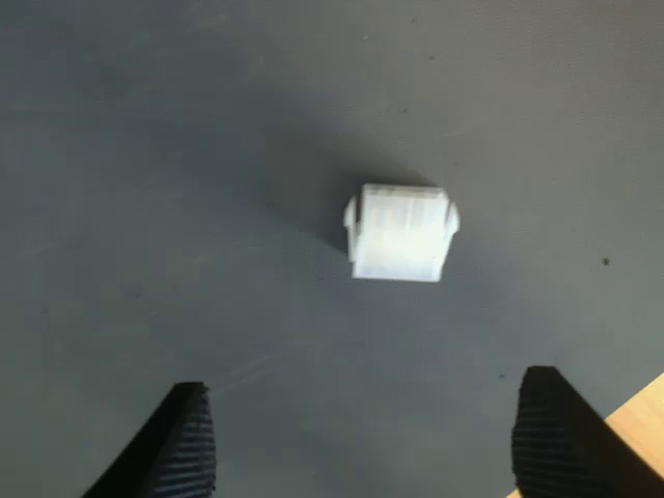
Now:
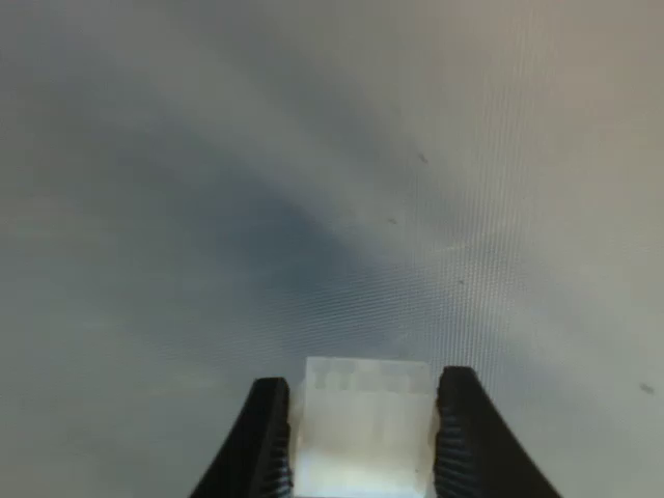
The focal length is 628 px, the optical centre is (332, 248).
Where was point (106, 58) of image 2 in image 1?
out of view
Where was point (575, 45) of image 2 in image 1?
out of view
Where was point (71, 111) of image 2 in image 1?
[189, 21]
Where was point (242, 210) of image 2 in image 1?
[304, 100]
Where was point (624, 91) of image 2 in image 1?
[575, 14]
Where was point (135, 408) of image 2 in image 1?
[212, 263]
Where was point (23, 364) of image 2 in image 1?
[131, 224]
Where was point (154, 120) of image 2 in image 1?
[247, 29]
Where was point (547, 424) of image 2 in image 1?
[522, 282]
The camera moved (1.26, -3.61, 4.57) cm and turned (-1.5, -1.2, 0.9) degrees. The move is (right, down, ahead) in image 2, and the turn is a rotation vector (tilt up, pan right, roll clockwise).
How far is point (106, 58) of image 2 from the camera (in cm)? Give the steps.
Same point in image 1: out of view, so can't triangulate
Depth by eye ~ 10.6 cm
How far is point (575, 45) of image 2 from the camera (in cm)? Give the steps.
Same point in image 1: out of view, so can't triangulate
Depth by eye ~ 10.5 cm
